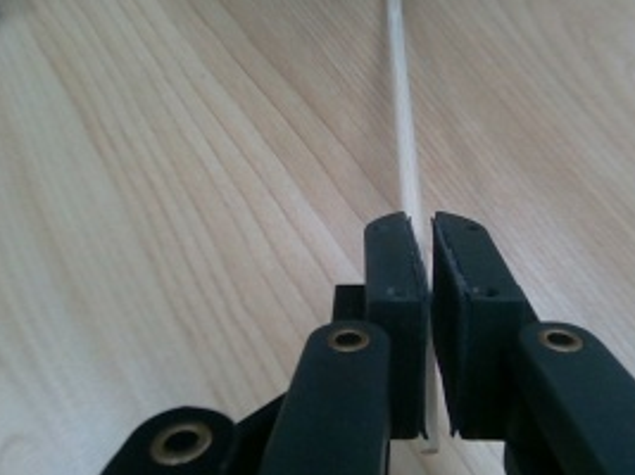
How far does the thin wooden stick at column 400, row 96 sit from point column 303, row 236? Answer None if you can't see it. 6.3 cm
